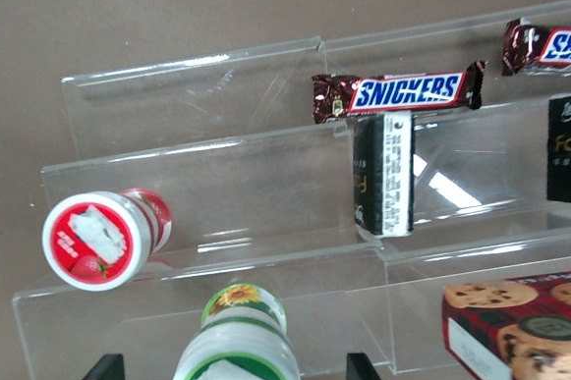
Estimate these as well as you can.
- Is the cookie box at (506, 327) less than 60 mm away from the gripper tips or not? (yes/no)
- No.
